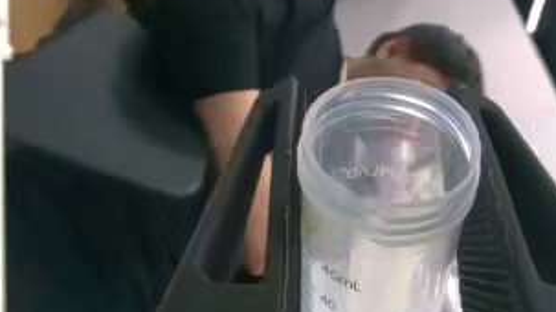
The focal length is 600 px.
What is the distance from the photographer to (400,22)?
359.9 cm

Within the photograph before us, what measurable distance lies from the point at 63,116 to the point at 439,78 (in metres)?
0.52

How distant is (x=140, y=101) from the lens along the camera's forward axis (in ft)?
2.38

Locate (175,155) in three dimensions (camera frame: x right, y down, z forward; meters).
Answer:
(-0.113, -0.002, 0.682)

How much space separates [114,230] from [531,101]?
3.00 metres

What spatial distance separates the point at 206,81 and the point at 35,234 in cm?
25.9

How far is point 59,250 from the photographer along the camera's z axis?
2.241 feet

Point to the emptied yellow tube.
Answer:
(375, 252)

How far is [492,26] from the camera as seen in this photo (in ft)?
11.38

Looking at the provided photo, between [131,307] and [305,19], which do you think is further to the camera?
[305,19]

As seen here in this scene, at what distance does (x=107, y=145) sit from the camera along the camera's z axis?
0.64m

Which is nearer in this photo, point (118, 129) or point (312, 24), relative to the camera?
point (118, 129)

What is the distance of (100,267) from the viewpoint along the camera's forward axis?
2.362 feet

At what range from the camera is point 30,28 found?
7.064ft

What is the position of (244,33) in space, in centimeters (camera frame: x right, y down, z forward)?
(-4.0, -15.5, 75.6)

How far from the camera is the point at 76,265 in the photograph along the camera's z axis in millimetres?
695

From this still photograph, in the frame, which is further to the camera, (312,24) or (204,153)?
(312,24)

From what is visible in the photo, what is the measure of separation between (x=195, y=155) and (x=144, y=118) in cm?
7.4
